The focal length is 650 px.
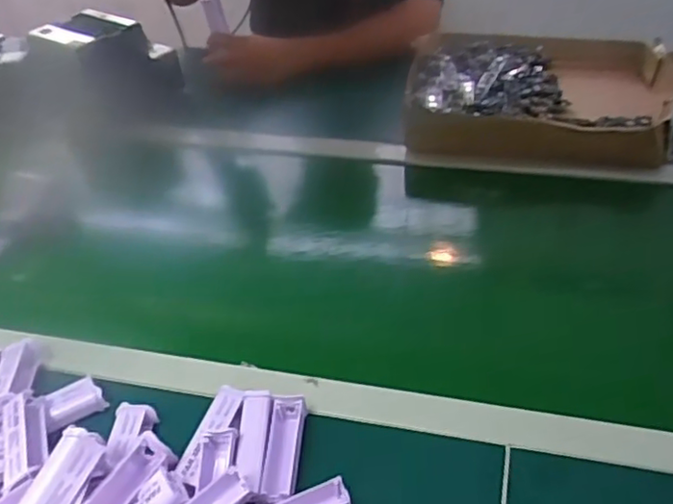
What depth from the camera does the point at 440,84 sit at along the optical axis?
979 millimetres

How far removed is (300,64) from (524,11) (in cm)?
111.7

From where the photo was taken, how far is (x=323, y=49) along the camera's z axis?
3.722 ft

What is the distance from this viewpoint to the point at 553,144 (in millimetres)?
891

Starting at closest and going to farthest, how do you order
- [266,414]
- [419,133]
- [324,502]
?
[324,502], [266,414], [419,133]

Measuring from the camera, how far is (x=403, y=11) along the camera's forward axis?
44.13 inches

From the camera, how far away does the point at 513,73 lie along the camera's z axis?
0.99m

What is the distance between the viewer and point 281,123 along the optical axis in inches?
47.78

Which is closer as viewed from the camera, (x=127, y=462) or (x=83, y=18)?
(x=127, y=462)

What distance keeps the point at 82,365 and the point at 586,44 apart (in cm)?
88.5

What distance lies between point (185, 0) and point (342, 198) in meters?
0.51

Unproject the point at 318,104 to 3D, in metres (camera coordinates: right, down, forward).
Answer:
(-0.032, -0.266, 1.180)

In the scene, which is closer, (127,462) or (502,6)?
(127,462)

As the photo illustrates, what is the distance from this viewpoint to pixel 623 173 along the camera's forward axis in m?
0.88

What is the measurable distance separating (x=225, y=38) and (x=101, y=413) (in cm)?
71.6

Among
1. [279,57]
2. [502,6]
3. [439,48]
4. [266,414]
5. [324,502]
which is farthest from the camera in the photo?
[502,6]

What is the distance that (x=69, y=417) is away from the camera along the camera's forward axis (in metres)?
0.63

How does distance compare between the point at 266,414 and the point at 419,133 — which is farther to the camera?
the point at 419,133

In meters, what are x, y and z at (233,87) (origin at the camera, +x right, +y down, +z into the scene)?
(-0.185, -0.298, 1.189)

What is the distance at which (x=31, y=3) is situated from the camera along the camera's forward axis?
86.68 inches

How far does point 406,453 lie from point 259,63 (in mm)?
791

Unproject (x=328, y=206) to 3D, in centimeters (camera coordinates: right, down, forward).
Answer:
(-1.6, -10.1, 145.1)

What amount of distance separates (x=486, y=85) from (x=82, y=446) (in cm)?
72.8
